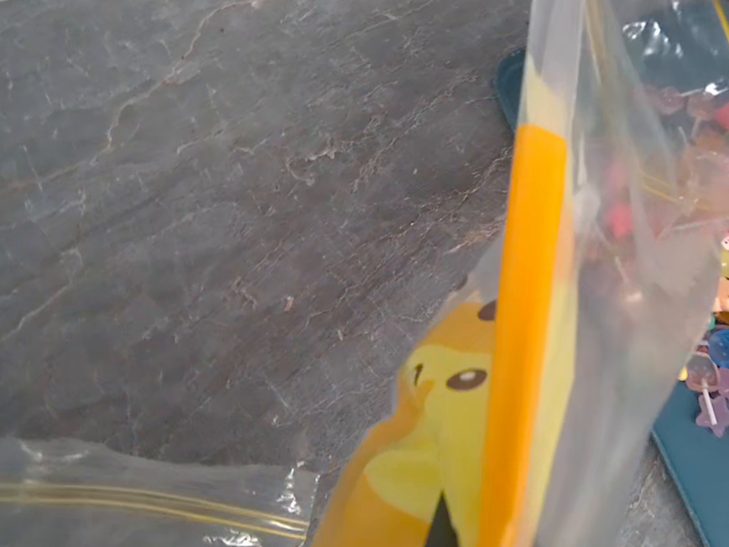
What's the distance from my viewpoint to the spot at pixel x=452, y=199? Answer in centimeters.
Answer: I'd estimate 39.3 cm.
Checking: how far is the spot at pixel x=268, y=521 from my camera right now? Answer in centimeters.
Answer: The spot at pixel x=268, y=521 sits about 33.4 cm away.
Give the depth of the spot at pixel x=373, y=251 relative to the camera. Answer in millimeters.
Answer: About 385 mm.
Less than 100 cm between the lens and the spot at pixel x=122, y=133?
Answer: Yep.
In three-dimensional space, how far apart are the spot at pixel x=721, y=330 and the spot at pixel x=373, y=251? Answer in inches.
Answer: Around 8.9 in, point to point.
